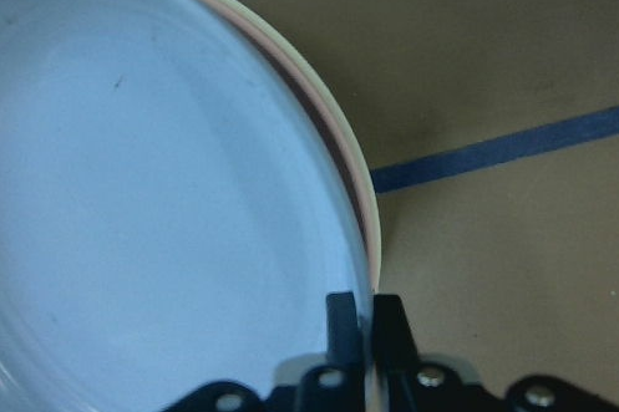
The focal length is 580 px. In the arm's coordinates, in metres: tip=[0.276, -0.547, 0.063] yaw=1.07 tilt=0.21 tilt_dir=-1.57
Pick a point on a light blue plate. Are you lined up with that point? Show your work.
Light blue plate: pixel (138, 230)
Going straight down, the gripper lands at: (373, 277)
Offset right in the image ≈ -0.077 m
Offset up in the image ≈ 0.016 m
Image right, in the arm's axes = (cos(yaw), sin(yaw)) = (cos(1.07), sin(1.07)) = (0.480, 0.877)
Image up, in the arm's axes = (-sin(yaw), cos(yaw)) = (-0.877, 0.480)
Move = offset right * image right + offset up * image up = -0.077 * (0.480, 0.877) + 0.016 * (-0.877, 0.480) = (-0.051, -0.060) m
Goal = tip + move = (0.276, -0.547) + (-0.051, -0.060) = (0.225, -0.607) m
Length of the move = sqrt((-0.051)^2 + (-0.060)^2) = 0.079 m
Lined up (within 0.02 m)? 0.079 >= 0.02, so no
